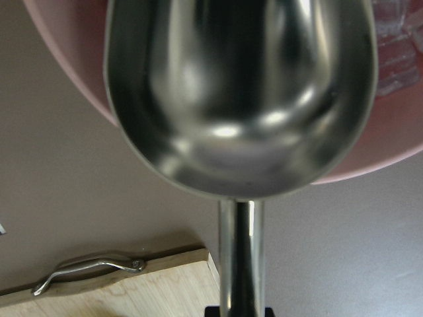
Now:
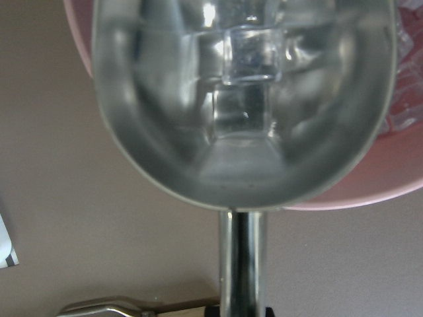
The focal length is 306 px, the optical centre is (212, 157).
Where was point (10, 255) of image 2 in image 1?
out of view
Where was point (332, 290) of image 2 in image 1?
[300, 229]
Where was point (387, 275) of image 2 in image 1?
[347, 213]
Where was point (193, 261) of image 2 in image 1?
[175, 216]
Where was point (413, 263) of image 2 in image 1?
[370, 202]
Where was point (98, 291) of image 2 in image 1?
[88, 248]
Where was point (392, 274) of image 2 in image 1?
[352, 212]
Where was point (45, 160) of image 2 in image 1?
[8, 135]
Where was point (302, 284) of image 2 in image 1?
[274, 226]
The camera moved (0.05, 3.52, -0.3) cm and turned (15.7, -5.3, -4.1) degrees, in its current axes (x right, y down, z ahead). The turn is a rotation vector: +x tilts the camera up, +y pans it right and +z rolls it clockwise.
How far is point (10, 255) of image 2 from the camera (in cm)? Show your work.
Match in image 1: out of view, so can't triangulate
Depth ≈ 26.2 cm
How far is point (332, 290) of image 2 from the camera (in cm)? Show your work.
Match in image 1: (300, 229)
Lens distortion: small
Without the rotation = (300, 229) rotated by (-15.7, 5.3, 4.1) degrees = (335, 339)
Parallax in y = 339 - 290 = 49 px
Pixels from centre = 339 - 157 = 182 px
Depth = (focal length × move down - pixels from centre × move ahead) / parallax = (306 × 3.52 - 182 × (-0.3)) / 49 = (1077.12 - (-54.6)) / 49 = 1131.72 / 49 = 23.1 cm
